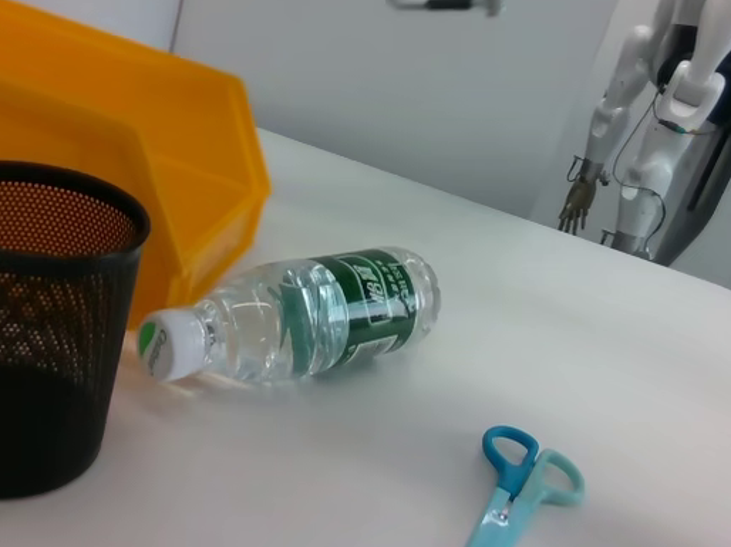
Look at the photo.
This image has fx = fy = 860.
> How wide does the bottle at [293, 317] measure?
approximately 2.3 in
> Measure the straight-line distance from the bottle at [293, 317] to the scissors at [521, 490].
approximately 5.3 in
